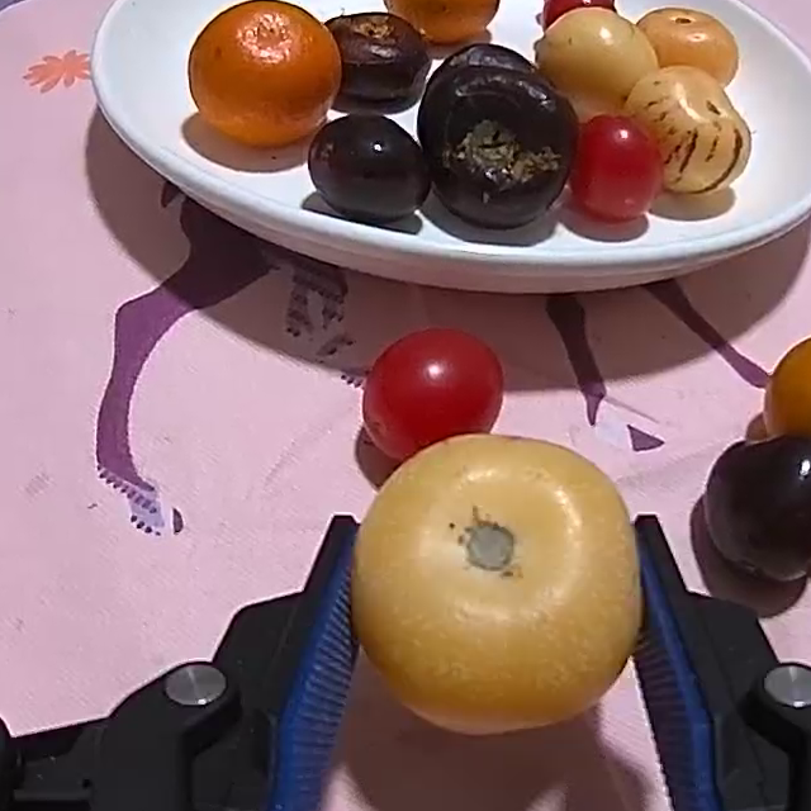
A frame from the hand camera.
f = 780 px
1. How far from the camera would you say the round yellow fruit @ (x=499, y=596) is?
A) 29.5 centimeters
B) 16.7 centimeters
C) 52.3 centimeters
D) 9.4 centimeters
D
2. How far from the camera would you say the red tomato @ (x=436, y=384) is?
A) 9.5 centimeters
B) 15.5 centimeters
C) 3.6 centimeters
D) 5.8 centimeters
B
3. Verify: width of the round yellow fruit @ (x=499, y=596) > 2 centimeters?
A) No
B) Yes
B
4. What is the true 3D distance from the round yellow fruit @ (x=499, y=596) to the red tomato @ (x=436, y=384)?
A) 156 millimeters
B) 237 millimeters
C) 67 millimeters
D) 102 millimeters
C
